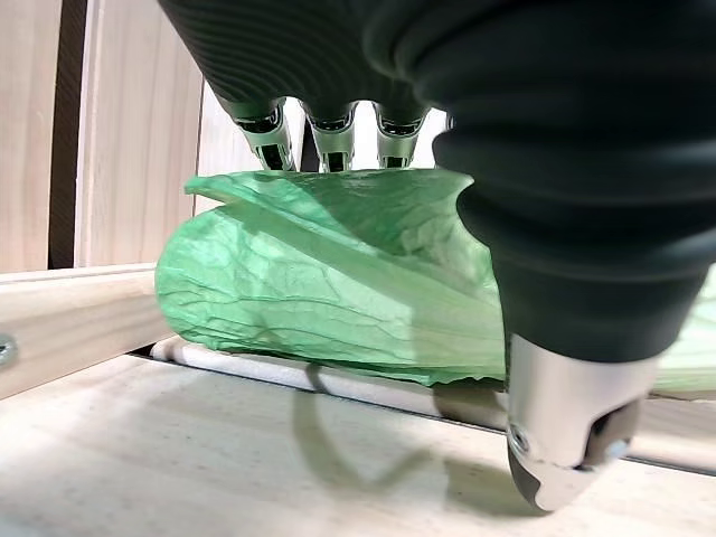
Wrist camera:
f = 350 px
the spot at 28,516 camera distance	6.5 centimetres.
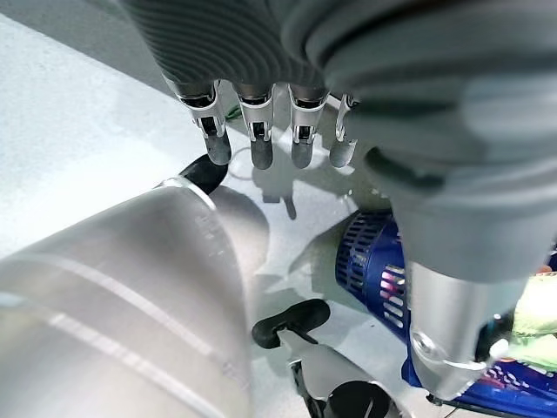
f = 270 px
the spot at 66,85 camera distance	52.0 centimetres.
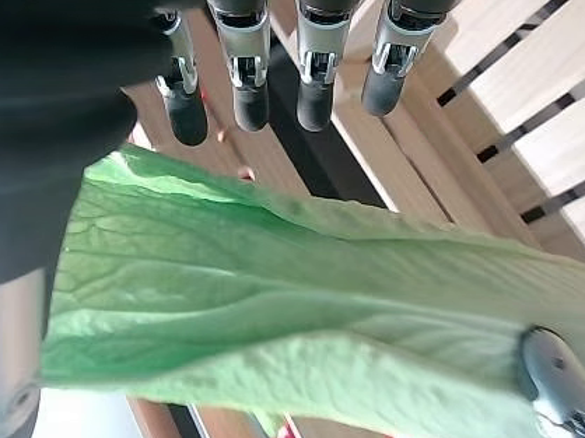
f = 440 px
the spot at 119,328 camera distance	13.0 centimetres.
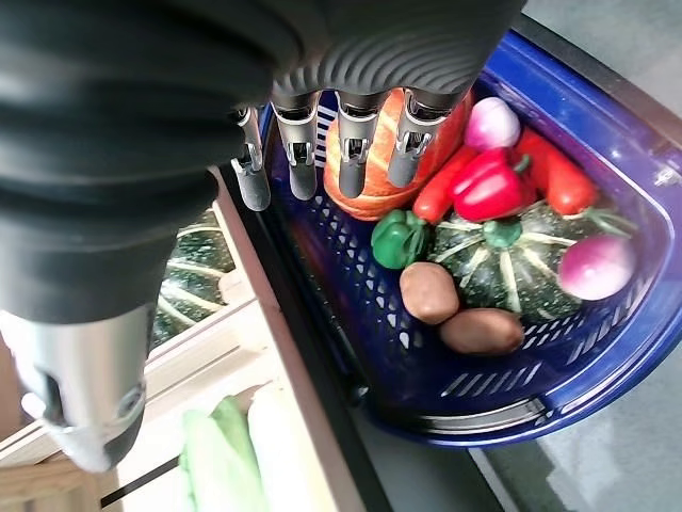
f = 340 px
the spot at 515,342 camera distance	40.0 centimetres.
